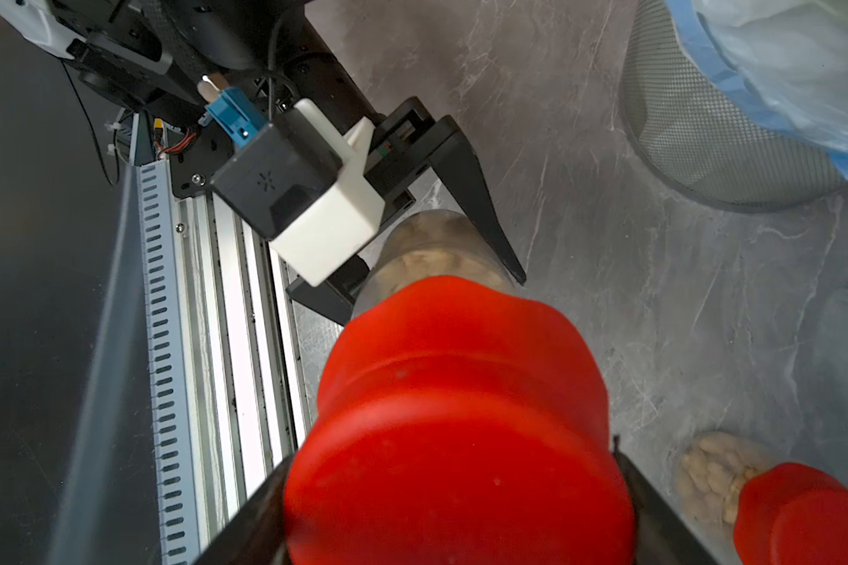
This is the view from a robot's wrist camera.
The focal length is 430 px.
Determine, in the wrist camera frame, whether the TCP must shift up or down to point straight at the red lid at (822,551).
down
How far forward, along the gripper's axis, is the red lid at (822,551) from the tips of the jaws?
2.5 inches
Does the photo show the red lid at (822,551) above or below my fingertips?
below
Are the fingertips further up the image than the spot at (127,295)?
no
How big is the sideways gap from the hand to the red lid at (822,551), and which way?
right 7.2 inches
